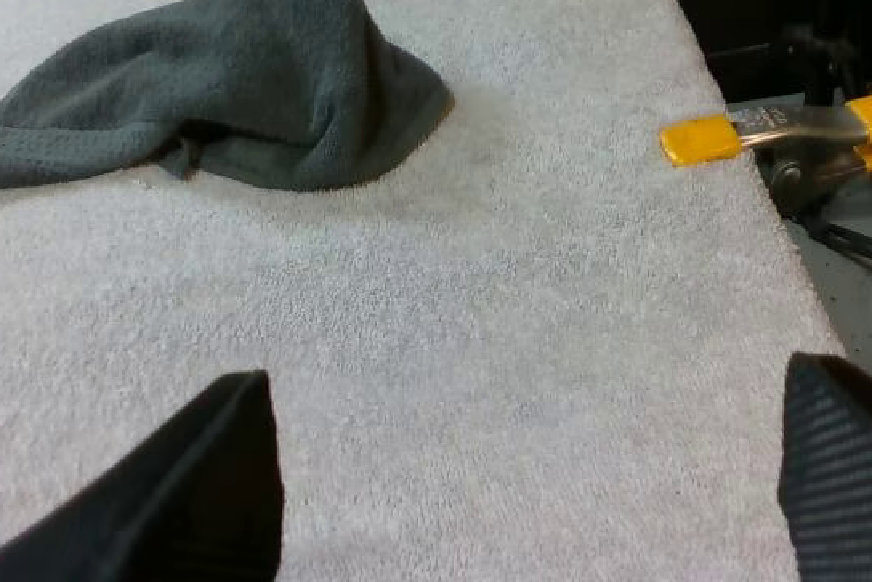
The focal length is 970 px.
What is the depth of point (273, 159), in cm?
46.4
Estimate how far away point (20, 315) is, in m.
0.43
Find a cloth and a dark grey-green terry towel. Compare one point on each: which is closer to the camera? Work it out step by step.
Cloth: pixel (524, 340), depth ≈ 38.8 cm
Dark grey-green terry towel: pixel (265, 80), depth ≈ 46.1 cm
Compare the depths: 38.8 < 46.1
Answer: cloth
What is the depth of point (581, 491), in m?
0.34
